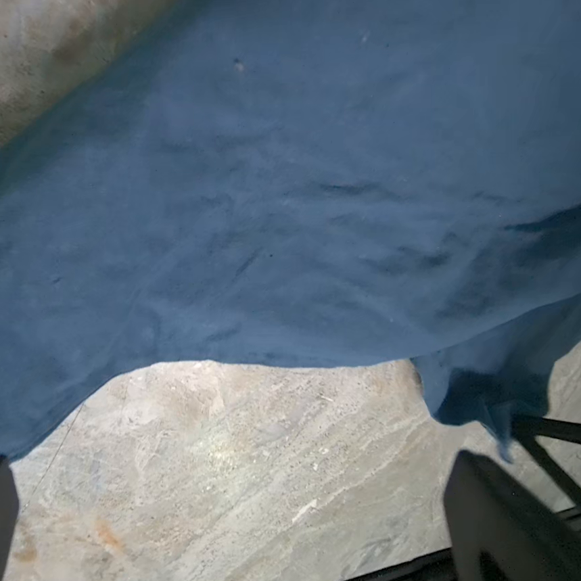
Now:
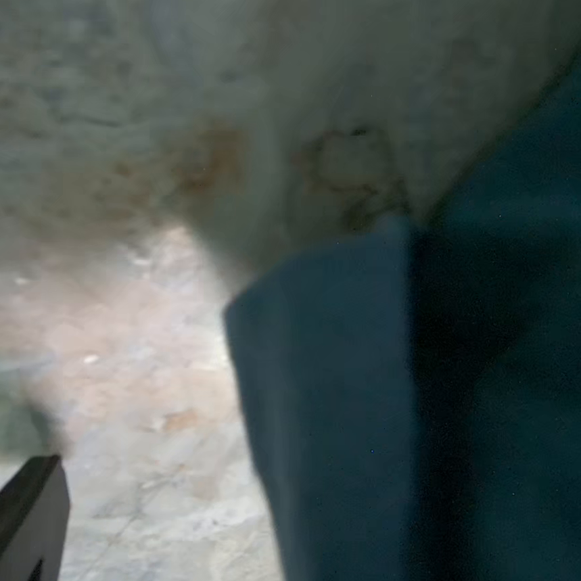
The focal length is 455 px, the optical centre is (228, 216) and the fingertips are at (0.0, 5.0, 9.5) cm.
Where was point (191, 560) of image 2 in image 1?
[121, 454]
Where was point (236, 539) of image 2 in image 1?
[148, 438]
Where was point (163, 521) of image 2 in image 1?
[99, 414]
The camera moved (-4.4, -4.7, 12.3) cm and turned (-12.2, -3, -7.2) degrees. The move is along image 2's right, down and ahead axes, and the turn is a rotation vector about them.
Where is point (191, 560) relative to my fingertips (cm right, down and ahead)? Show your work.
In image 1: (121, 454)
Lens distortion: small
Corrected for the turn = (121, 454) rotated by (12.2, 3, 7.2) degrees = (133, 328)
Shift in y = 328 - 560 = -232 px
Pixels from centre = 328 - 216 = 112 px
Depth = (focal length · move down - pixels from centre · move ahead) / shift = (455 · (-4.7) - 112 · 12.3) / (-232) = (-2138.5 - 1377.6) / (-232) = -3516.1 / (-232) = 15.2 cm
Right of the camera ≈ -1.2 cm
Down from the camera ≈ 10.8 cm
Offset = (right, down, depth) - fingertips = (-1.2, 10.8, 15.2) - (0.0, 5.0, 9.5) = (-1.2, 5.8, 5.7) cm
Between the fingers? no
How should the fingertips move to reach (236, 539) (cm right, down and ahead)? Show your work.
In image 1: (148, 438)
Lens distortion: small
Corrected for the turn = (148, 438) rotated by (12.2, 3, 7.2) degrees = (158, 318)
Shift in y = 318 - 539 = -221 px
Pixels from centre = 318 - 216 = 102 px
Depth = (focal length · move down - pixels from centre · move ahead) / shift = (455 · (-4.7) - 102 · 12.3) / (-221) = (-2138.5 - 1254.6) / (-221) = -3393.1 / (-221) = 15.4 cm
Right of the camera ≈ 0.3 cm
Down from the camera ≈ 10.3 cm
Offset = (right, down, depth) - fingertips = (0.3, 10.3, 15.4) - (0.0, 5.0, 9.5) = (0.3, 5.3, 5.9) cm
Between the fingers? no
